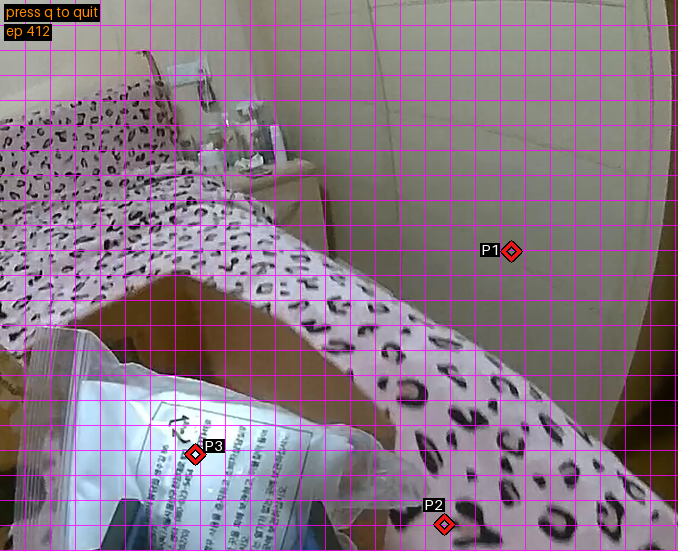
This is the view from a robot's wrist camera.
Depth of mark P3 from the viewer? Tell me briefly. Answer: 10 cm from the camera.
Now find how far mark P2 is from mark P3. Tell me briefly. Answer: approx 31 cm
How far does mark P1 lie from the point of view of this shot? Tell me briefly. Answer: Close to 113 cm.
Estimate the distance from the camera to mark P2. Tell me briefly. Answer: 35 cm, roughly.
